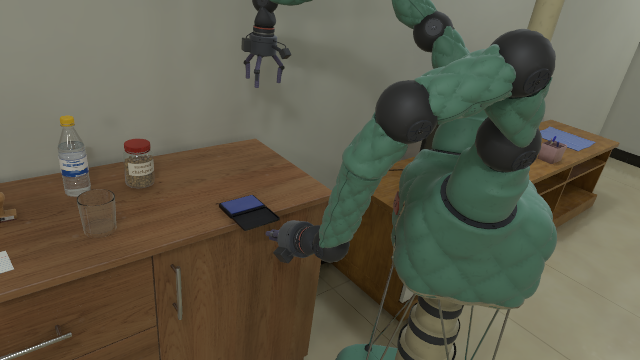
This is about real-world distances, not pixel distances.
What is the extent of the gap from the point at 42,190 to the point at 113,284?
0.390 metres

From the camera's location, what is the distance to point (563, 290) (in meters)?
2.356

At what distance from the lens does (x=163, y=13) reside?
1.286 metres

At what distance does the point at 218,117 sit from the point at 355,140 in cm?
93.3

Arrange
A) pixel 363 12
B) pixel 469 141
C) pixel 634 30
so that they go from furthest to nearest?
pixel 634 30 → pixel 363 12 → pixel 469 141

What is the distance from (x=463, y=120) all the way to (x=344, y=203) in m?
0.488

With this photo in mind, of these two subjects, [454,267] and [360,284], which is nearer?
[454,267]

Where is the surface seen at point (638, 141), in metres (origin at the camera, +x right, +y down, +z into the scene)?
(3.027, -0.366, 4.141)

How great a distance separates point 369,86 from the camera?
1.975 metres

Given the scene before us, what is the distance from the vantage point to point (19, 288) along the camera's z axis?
34.00 inches

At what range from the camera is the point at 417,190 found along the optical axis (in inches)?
40.07

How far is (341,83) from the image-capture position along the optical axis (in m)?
1.858

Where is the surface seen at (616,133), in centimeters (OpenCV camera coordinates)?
(290.4, -45.6, 426.9)

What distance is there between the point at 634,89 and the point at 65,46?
4677 mm

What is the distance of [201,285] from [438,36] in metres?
0.908

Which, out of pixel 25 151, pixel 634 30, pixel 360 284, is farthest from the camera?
pixel 634 30

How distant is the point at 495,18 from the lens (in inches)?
93.41

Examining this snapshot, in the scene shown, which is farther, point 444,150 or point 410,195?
point 444,150

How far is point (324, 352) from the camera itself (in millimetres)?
1804

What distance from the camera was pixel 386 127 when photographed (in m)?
0.672

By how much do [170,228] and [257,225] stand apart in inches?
8.54

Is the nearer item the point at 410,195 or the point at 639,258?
the point at 410,195

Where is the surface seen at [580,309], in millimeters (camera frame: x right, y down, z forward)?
(1334, 663, 2232)
